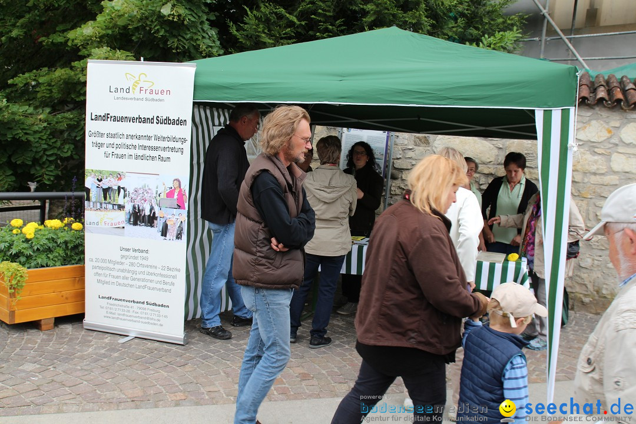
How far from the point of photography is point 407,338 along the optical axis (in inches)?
90.4

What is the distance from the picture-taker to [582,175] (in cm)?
603

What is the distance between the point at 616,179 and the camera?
19.4ft

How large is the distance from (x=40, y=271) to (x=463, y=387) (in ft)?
11.9

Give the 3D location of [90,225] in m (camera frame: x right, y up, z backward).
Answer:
(-1.89, -0.11, -4.48)

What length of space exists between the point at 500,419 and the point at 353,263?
3003 mm

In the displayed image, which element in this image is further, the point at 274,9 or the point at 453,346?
the point at 274,9

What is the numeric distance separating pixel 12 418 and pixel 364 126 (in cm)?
463

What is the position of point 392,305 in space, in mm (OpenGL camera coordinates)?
(320, -403, -2311)

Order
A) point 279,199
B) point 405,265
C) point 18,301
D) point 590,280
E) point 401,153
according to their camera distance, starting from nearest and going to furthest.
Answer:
point 405,265, point 279,199, point 18,301, point 590,280, point 401,153

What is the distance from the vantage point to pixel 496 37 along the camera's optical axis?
7.39 meters

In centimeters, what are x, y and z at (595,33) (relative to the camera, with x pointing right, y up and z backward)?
(417, 268, -808)

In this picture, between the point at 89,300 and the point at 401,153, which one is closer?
the point at 89,300

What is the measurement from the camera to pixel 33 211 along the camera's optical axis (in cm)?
587

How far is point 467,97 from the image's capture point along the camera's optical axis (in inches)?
135

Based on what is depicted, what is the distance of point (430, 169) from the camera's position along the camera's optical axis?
2424 mm

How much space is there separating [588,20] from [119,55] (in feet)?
22.2

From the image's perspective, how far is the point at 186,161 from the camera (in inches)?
166

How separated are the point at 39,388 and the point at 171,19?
13.5ft

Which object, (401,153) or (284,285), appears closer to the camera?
(284,285)

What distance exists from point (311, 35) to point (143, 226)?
4.35m

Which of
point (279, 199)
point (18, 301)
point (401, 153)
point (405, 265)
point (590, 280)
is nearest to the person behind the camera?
point (405, 265)

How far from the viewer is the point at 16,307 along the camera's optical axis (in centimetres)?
434
